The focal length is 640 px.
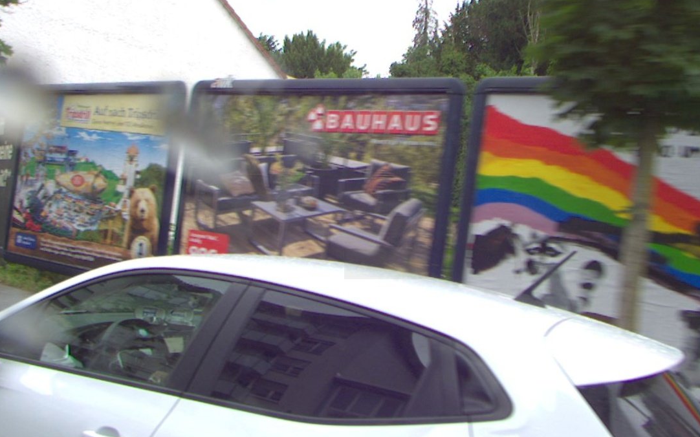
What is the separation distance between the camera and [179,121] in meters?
8.60

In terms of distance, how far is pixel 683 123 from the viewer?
4.01 m

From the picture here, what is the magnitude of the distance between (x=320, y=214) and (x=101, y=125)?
4.17m

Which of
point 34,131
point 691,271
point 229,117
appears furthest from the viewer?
point 34,131

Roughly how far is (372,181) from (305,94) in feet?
4.58

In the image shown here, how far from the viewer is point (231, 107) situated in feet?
26.9

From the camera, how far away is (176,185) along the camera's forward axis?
8.58m

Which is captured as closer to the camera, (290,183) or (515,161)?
(515,161)

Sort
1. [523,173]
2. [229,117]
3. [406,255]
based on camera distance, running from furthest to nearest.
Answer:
1. [229,117]
2. [406,255]
3. [523,173]

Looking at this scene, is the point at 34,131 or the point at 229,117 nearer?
the point at 229,117

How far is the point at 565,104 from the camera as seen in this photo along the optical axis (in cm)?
420

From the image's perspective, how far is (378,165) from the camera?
23.3 ft

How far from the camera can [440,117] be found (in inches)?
265

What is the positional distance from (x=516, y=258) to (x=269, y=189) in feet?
10.2

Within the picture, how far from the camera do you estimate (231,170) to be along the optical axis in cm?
817

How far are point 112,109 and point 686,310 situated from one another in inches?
309

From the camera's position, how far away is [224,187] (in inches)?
321

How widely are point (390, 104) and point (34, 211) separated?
643cm

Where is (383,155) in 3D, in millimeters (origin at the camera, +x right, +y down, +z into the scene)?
(363, -665, 7074)

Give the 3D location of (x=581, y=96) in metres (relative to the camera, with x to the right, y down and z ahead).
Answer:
(1.43, -0.72, 4.00)

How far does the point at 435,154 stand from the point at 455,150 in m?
0.25

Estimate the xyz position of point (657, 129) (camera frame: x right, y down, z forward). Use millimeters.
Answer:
(1957, -540, 4115)

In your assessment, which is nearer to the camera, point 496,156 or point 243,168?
point 496,156
